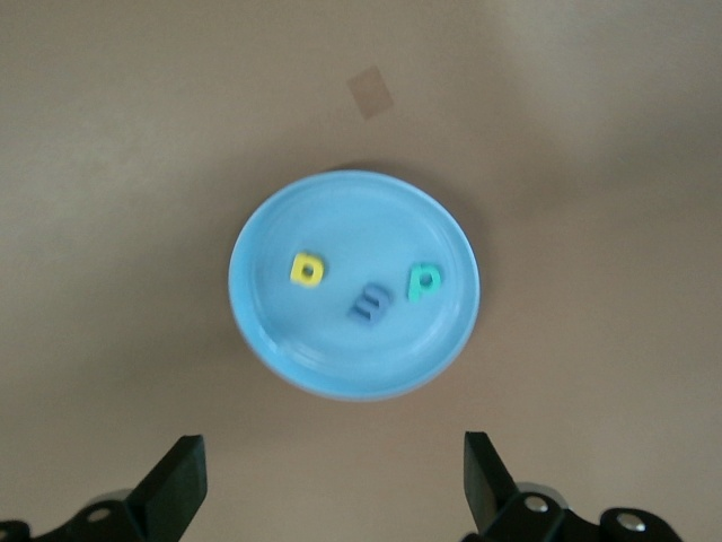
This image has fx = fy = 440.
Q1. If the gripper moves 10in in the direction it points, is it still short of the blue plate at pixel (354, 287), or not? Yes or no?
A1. No

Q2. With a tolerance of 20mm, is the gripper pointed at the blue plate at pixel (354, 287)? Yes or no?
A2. No

